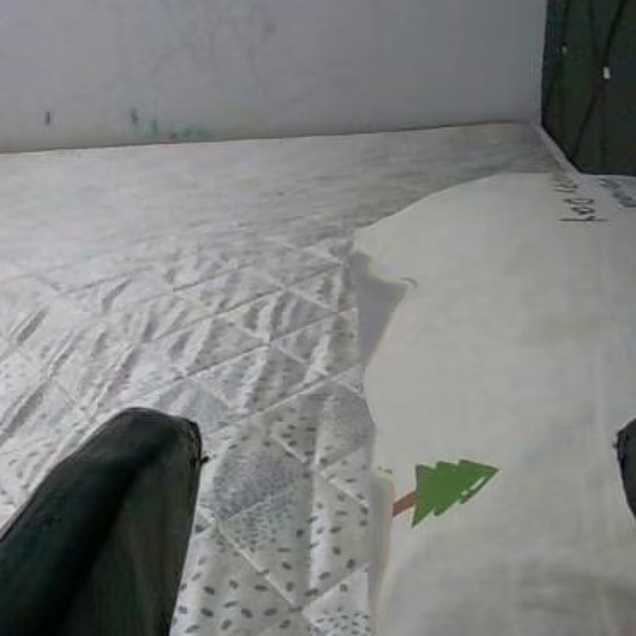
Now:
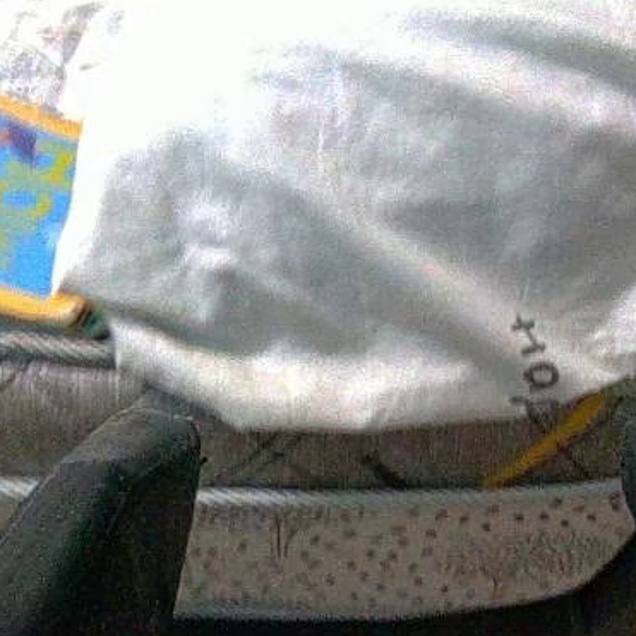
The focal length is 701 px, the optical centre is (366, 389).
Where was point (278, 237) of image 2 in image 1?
out of view
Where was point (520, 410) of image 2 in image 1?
out of view
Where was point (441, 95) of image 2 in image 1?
out of view
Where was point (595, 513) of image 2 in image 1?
out of view
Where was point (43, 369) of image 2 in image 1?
out of view
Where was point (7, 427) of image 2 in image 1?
out of view
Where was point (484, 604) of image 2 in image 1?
out of view
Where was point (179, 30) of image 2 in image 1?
[452, 559]
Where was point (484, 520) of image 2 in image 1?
out of view
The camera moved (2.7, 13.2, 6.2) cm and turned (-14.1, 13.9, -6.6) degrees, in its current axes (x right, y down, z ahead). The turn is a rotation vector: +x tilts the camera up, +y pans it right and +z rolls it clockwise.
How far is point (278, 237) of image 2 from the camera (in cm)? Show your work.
Match in image 1: out of view, so can't triangulate
Depth by eye ≈ 26.4 cm
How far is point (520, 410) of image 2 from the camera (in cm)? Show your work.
Match in image 1: out of view, so can't triangulate
Depth by eye ≈ 29.7 cm
